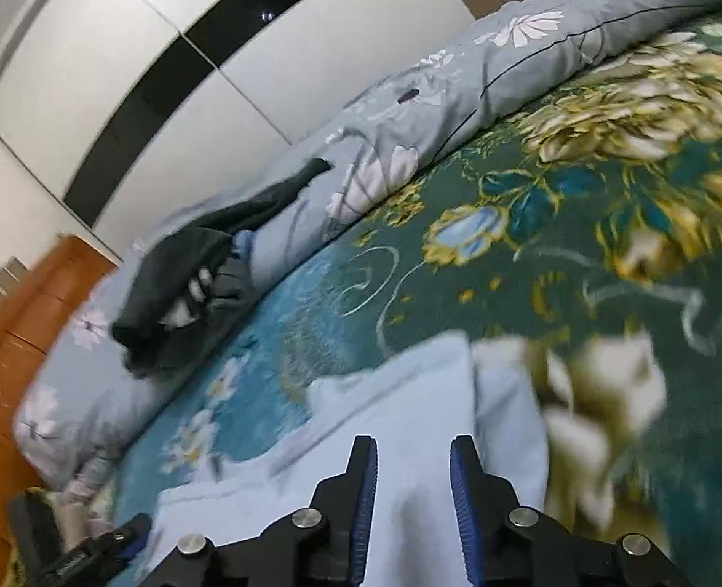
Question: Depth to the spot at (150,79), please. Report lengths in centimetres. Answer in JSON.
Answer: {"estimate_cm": 135.9}

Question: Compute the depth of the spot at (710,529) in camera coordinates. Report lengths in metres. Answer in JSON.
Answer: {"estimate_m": 0.062}

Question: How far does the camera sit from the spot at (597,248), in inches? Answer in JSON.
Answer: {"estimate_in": 6.9}

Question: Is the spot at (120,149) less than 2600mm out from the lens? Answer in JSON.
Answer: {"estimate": true}

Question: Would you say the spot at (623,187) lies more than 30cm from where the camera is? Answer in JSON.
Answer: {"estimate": false}

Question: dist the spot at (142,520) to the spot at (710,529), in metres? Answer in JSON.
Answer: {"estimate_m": 0.396}

